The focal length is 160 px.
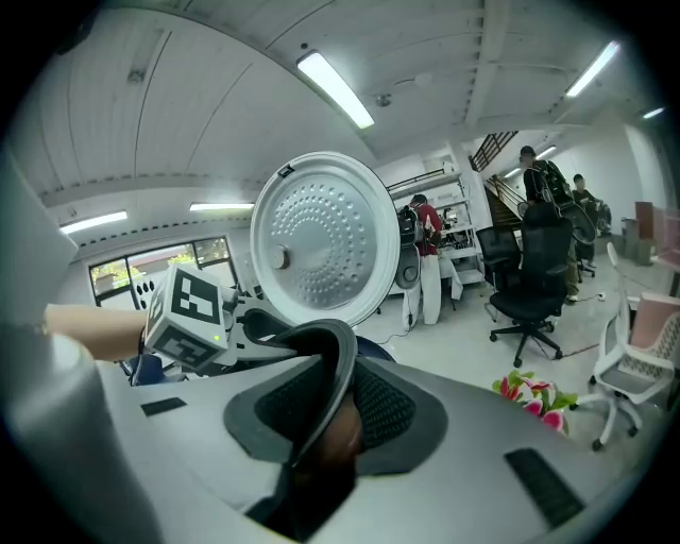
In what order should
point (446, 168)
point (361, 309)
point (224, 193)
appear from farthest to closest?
point (446, 168), point (224, 193), point (361, 309)

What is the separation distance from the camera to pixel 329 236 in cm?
22.6

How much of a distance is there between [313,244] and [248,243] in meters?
4.937

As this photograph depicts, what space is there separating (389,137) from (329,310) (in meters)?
3.282

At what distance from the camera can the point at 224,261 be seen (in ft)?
12.598

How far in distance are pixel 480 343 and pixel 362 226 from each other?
69.38 inches

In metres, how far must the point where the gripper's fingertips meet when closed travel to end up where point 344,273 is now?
0.134

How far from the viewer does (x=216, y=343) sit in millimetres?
124

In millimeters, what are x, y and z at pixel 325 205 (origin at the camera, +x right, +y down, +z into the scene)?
(-21, -104, 217)

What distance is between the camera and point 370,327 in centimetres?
218.3

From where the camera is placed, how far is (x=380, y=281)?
19.3cm

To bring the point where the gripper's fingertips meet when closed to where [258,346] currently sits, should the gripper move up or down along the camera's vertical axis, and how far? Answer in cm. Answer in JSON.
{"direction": "down", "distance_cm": 3.5}

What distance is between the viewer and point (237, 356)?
0.155 metres

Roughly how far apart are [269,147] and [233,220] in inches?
114.36

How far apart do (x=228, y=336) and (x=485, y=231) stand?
7.740 feet

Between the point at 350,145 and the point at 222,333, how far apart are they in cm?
318.9

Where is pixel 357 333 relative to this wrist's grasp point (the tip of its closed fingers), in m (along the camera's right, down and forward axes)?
(0.249, 0.712, 2.037)

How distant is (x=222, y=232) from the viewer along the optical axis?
370.4 centimetres

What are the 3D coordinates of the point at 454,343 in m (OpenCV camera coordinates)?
(1.141, 0.657, 1.334)

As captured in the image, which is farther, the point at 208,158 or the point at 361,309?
the point at 208,158

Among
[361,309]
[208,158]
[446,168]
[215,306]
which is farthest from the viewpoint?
[446,168]

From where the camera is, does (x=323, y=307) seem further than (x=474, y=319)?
No

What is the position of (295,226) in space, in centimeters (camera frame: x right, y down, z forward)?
(-7.2, -8.3, 24.8)

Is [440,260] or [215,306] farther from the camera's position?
[440,260]

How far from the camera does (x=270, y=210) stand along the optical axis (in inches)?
10.23

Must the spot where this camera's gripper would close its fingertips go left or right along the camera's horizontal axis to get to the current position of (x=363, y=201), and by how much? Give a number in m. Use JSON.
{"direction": "right", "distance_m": 0.037}

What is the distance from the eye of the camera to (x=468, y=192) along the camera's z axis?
6.919 feet
